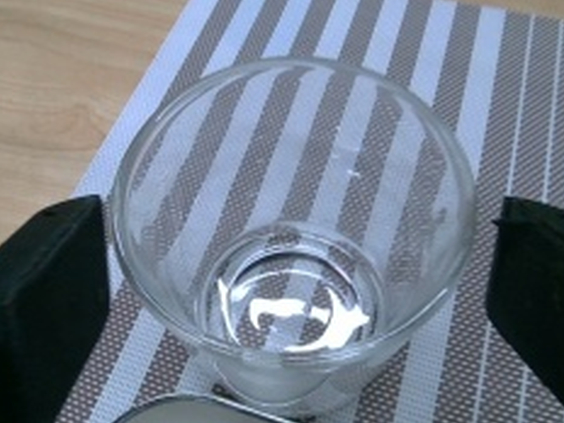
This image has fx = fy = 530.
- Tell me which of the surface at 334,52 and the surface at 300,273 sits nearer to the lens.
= surface at 300,273
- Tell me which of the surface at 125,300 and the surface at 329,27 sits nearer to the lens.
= surface at 125,300
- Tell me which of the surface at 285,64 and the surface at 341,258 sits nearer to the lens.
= surface at 285,64
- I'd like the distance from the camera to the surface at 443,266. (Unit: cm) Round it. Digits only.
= 9
